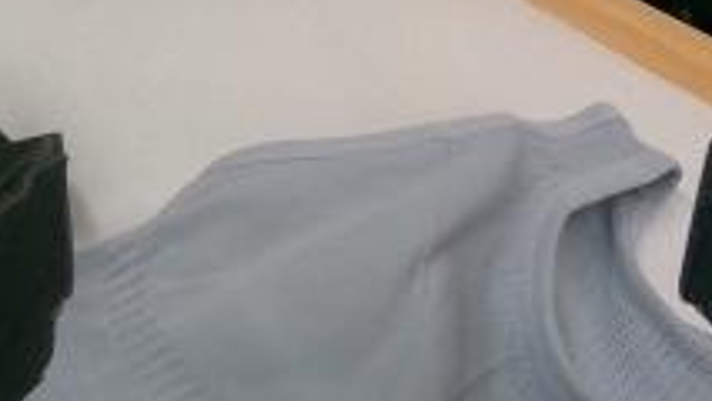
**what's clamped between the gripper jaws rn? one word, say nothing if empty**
Nothing

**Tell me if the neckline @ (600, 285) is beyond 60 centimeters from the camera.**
no

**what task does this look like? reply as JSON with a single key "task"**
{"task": "handling a garment on a table"}

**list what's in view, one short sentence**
There's a light blue-grey garment on a white surface, a strip of light wood, and dark gripper jaws at the edges.

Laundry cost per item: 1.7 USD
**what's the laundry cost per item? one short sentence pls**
The laundry cost is 1.7 USD per item.

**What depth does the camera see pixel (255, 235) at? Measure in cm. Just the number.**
25.8

